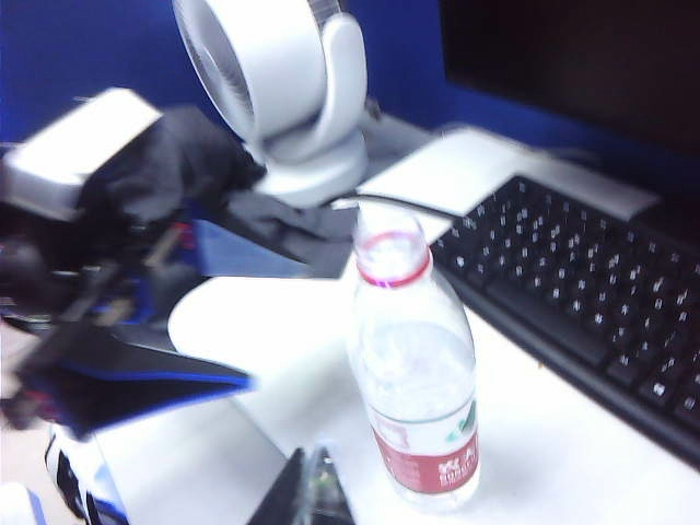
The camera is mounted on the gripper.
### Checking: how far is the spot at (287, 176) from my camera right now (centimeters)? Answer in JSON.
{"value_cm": 66.0}

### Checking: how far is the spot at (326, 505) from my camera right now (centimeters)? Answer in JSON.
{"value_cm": 8.1}

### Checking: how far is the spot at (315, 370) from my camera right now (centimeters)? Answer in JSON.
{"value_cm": 43.1}

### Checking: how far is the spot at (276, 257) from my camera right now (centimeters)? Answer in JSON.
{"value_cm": 29.6}

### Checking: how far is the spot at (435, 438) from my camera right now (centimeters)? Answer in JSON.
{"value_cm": 25.2}

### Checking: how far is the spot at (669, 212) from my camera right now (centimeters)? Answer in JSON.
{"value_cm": 47.7}

